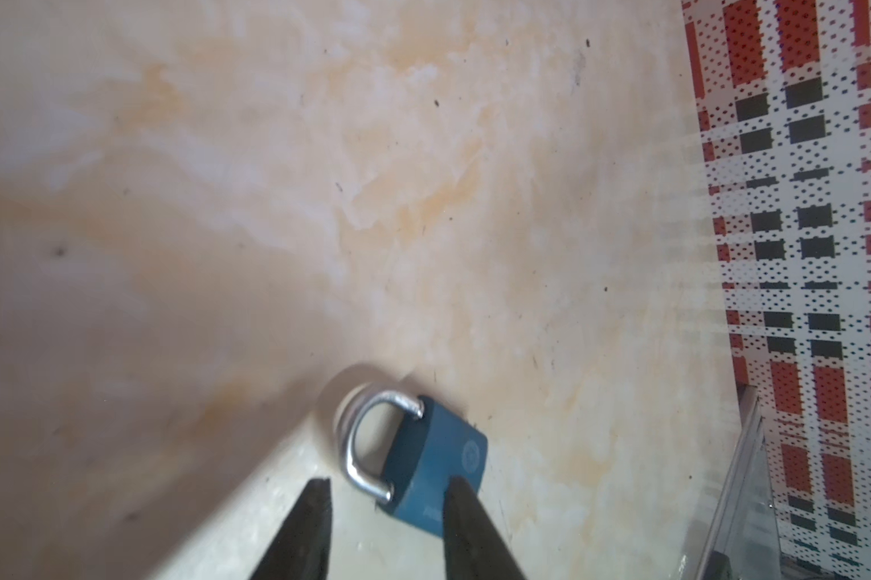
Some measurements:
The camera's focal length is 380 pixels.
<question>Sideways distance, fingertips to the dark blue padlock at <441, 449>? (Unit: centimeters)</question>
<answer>That's 2.0 cm right.</answer>
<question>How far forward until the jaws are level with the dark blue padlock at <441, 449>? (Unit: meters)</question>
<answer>0.031 m more.</answer>
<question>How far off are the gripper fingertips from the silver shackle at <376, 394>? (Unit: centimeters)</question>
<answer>The fingertips are 3.7 cm from the silver shackle at <376, 394>.</answer>
